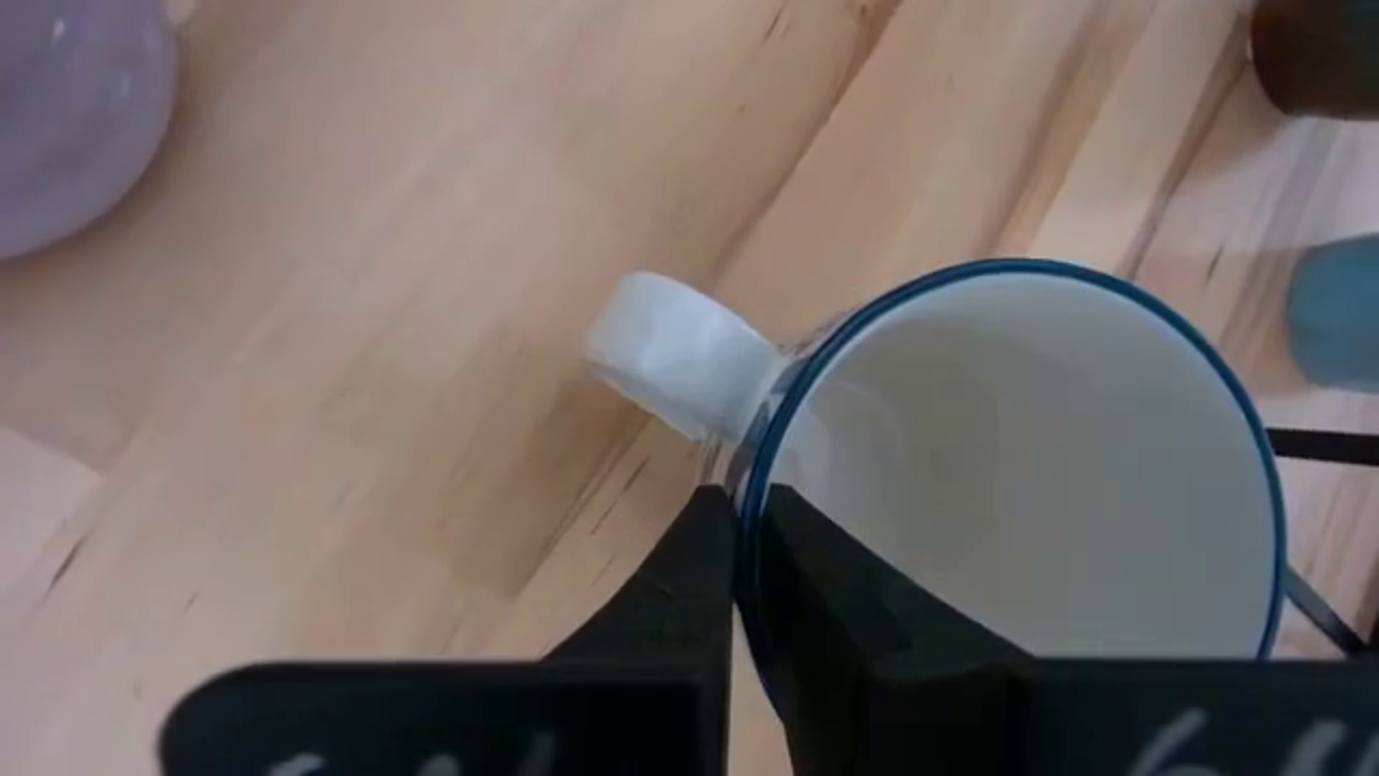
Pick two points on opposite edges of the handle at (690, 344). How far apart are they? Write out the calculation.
Actual span ≈ 2.0 cm
Endpoints: (651, 410), (716, 303)
Apparent span = sqrt((716 - 651)^2 + (410 - 303)^2) = 125 px
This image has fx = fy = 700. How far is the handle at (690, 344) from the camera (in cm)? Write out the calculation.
Distance from the camera = focal length * actual span / apparent span = 700 * 2.0 / 125 = 11.2 cm
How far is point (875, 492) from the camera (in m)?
0.154
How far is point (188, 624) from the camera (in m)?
0.153
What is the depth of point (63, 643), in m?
0.144
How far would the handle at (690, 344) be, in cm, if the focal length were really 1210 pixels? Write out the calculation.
Distance from the camera = focal length * actual span / apparent span = 1210 * 2.0 / 125 = 19.4 cm
